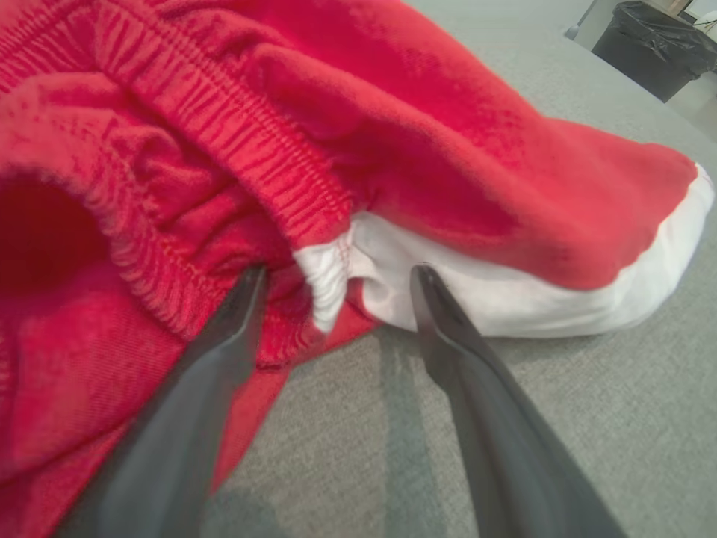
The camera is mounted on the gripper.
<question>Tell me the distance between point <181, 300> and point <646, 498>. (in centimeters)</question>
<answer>15.8 centimeters</answer>
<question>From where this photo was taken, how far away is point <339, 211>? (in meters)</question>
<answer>0.090 meters</answer>
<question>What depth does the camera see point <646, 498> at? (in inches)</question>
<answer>4.9 inches</answer>
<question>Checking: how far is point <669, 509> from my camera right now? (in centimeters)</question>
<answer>12.6 centimeters</answer>
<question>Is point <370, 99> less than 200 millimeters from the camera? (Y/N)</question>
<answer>Y</answer>
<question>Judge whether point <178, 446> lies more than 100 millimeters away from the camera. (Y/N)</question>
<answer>N</answer>
